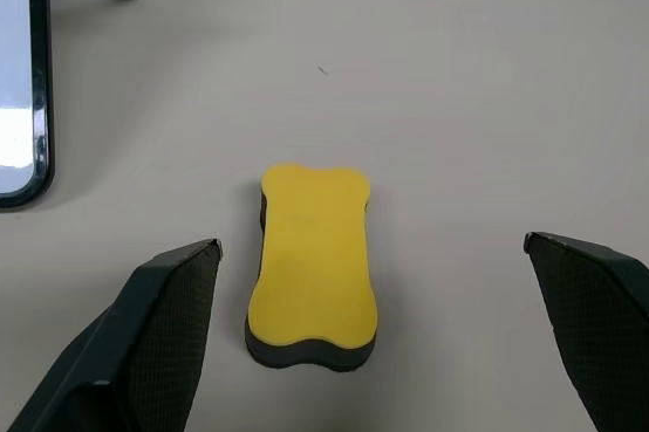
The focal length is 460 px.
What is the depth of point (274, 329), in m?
0.119
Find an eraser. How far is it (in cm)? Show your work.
Pixel: (311, 266)
Edge pixels: (260, 264), (369, 273)
Span in pixels = √((369 - 260)² + (273 - 264)²) = 109 px
Real span ≈ 3.1 cm
Depth = focal length × real span / span in pixels = 460 × 3.1 / 109 = 13.1 cm
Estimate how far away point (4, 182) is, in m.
0.147
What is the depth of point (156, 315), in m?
0.067
